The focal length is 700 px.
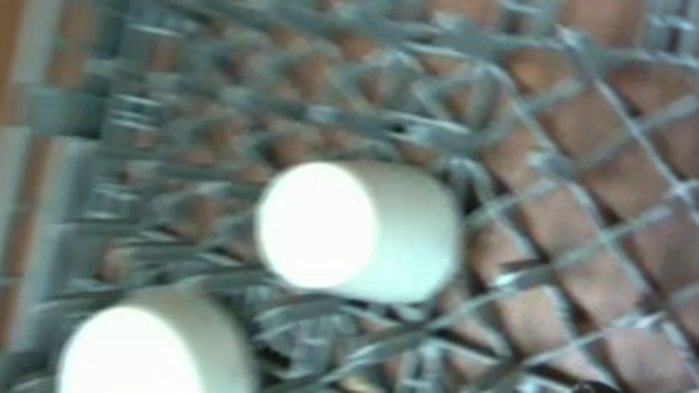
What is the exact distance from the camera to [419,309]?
40.8 centimetres

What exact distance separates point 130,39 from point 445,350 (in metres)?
0.304

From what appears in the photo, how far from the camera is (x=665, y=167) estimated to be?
37.7 centimetres

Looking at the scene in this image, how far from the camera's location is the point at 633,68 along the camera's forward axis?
38.3 centimetres

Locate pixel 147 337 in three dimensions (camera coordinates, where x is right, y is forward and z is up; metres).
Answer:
(-0.115, 0.387, -0.080)

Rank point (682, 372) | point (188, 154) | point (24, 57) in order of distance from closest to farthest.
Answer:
point (682, 372) → point (24, 57) → point (188, 154)

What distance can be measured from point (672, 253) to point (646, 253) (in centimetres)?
1.1

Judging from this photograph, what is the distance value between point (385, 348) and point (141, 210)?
8.08 inches

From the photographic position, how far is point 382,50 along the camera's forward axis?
1.418 ft

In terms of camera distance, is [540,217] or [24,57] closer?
[540,217]

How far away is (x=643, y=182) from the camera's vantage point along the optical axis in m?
0.383

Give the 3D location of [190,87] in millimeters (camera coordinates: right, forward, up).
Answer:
(-113, 486, 78)

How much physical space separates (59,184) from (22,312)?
0.095 m

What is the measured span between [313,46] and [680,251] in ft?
0.762

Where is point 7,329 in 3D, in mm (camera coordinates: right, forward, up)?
(-241, 466, -95)

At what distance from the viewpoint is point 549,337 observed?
0.392 meters

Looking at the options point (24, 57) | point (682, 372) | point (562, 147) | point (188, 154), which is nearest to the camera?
point (682, 372)

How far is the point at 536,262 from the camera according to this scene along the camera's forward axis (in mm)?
399

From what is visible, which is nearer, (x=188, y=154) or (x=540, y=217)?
(x=540, y=217)

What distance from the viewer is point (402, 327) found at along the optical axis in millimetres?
411

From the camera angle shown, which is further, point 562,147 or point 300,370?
point 300,370

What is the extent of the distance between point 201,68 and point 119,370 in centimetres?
21.4

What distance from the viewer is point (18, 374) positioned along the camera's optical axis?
1.568 ft
